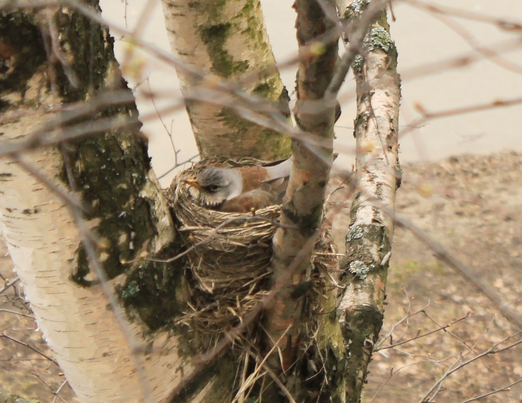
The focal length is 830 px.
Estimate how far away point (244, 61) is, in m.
0.876
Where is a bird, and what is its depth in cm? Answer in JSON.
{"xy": [241, 186], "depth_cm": 97.2}
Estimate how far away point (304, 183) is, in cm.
66.7
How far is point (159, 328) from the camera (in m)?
0.726
